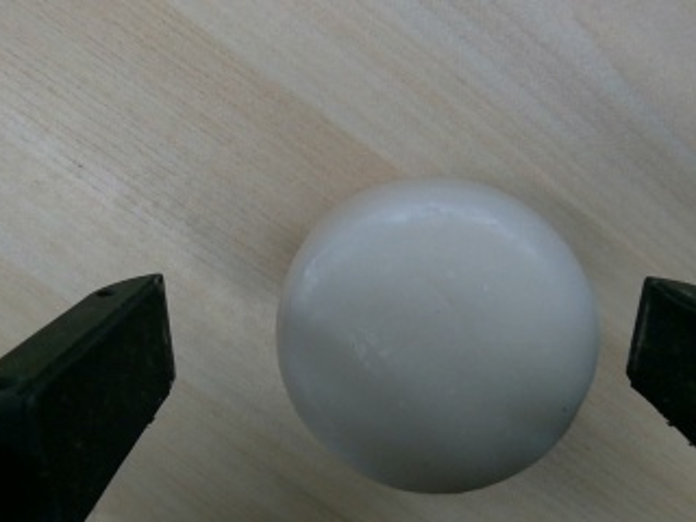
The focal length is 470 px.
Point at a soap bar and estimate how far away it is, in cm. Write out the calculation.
Pixel: (438, 329)
Endpoints: (277, 336), (597, 336)
Size in pixels = 597 - 277 = 320 px
Real size: about 6.5 cm
Depth = focal length * real size / size in pixels = 470 * 6.5 / 320 = 9.5 cm
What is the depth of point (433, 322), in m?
0.092
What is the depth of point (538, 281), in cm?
9.1
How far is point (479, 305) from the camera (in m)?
0.091
